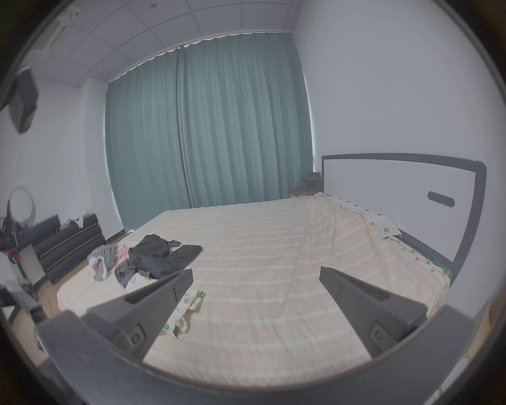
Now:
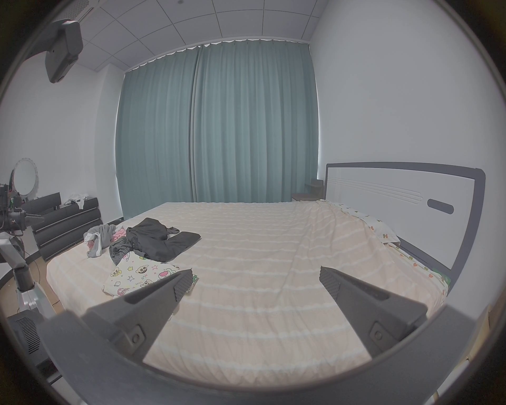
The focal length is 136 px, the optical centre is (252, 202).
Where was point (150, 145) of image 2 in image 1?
[141, 155]
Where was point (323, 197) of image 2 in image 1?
[321, 190]
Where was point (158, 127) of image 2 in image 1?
[147, 135]
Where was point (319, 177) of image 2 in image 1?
[315, 170]
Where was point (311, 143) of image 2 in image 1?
[304, 136]
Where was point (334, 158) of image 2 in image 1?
[329, 148]
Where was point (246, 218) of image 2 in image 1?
[245, 222]
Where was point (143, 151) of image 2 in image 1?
[135, 161]
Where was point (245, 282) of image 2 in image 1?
[250, 293]
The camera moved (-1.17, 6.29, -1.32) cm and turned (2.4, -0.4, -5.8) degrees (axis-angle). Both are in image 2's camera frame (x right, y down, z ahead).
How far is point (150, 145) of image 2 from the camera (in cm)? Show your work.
Same point in image 1: (141, 155)
Lens distortion: too large to triangulate
Estimated depth ≈ 171.9 cm
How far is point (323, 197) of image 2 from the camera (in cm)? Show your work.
Same point in image 1: (321, 190)
Lens distortion: too large to triangulate
Estimated depth ≈ 153.3 cm
